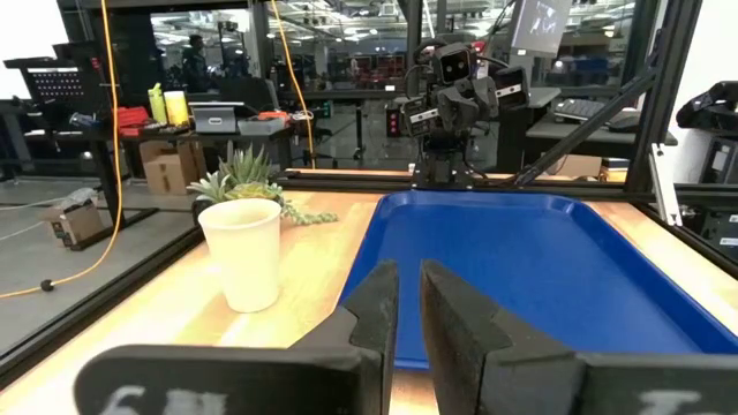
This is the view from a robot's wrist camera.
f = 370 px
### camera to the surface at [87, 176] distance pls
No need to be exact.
3.74 meters

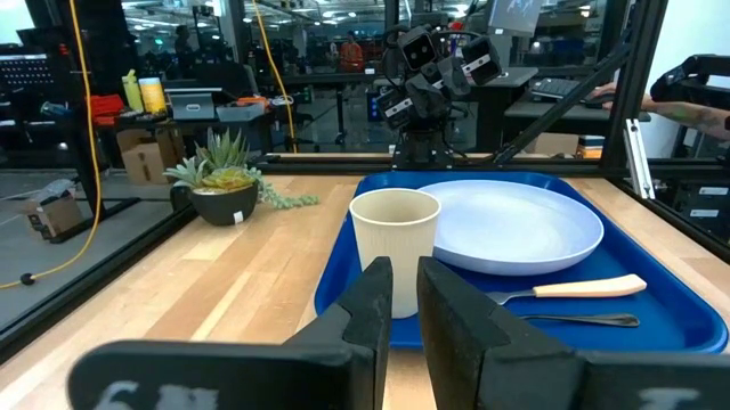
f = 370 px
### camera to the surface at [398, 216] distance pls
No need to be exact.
0.36 meters

